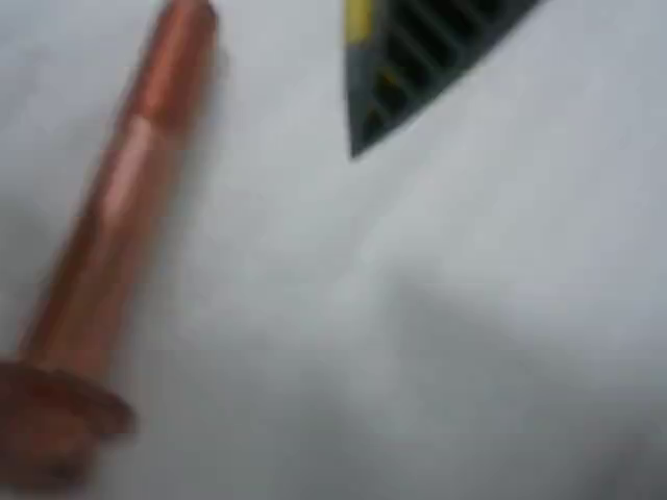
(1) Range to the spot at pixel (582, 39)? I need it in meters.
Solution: About 0.111 meters.
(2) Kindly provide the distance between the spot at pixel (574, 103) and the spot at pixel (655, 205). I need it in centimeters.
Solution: Looks like 3.5 centimeters.
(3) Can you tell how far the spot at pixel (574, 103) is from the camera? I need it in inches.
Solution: It's roughly 4.6 inches from the lens.
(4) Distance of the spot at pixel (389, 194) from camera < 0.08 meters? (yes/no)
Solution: no
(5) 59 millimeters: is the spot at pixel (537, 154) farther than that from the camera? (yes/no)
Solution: yes
